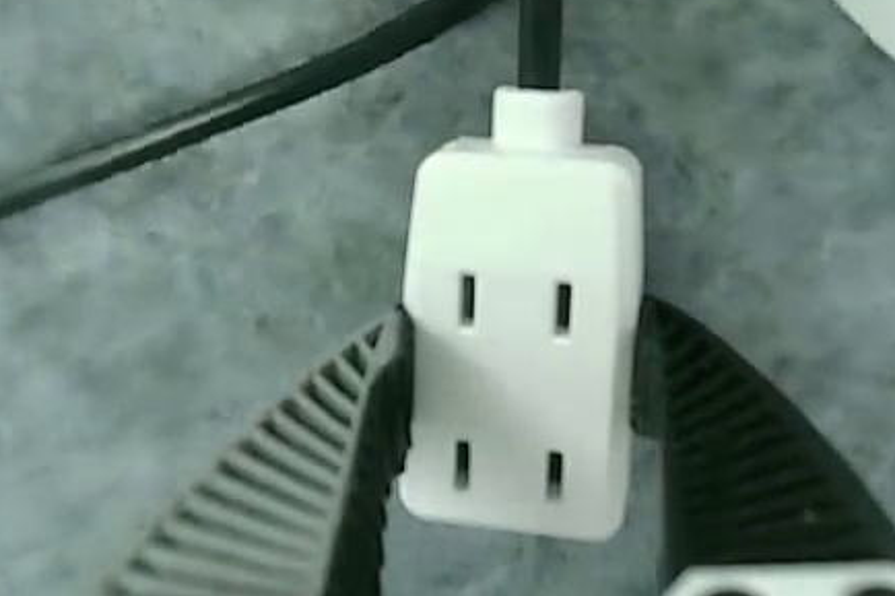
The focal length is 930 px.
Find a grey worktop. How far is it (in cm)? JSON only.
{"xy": [126, 353], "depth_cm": 13.5}
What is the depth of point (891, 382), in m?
0.138
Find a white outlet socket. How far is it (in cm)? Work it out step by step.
Pixel: (514, 366)
Opposite edges: (505, 529), (537, 91)
Apparent size = √((537 − 505)² + (529 − 91)²) = 439 px
Physical size ≈ 5.6 cm
Depth = focal length × physical size / apparent size = 930 × 5.6 / 439 = 11.9 cm
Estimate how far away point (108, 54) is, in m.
0.122
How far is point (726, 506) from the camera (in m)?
0.087
